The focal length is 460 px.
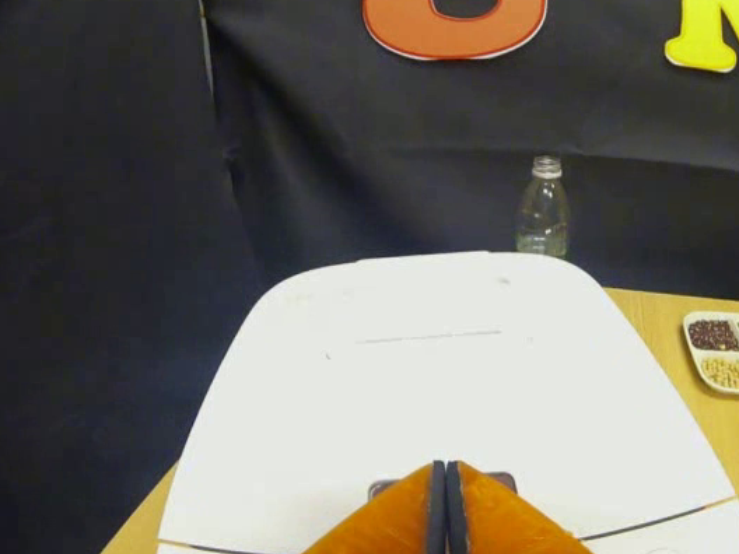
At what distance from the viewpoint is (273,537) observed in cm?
15.0

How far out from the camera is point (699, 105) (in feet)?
1.465

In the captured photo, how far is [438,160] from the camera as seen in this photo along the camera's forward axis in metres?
0.638

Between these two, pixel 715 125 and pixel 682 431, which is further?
pixel 715 125

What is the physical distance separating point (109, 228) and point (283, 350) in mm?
505

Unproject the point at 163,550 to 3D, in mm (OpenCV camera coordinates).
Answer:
(-94, 123, 137)

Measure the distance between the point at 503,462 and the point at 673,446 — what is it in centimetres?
7.6

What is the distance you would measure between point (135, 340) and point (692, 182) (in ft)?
2.980

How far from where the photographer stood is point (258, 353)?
0.846 ft

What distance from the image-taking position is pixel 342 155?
0.688 m

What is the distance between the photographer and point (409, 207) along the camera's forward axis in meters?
0.695

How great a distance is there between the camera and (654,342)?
434mm

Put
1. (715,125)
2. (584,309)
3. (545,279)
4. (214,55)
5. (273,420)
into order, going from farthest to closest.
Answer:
1. (214,55)
2. (715,125)
3. (545,279)
4. (584,309)
5. (273,420)

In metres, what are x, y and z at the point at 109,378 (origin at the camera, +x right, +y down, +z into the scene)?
(-0.445, 0.181, 0.640)

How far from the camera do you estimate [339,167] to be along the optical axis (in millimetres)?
701

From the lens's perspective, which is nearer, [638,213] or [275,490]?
[275,490]

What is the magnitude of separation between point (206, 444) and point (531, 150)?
1.881ft
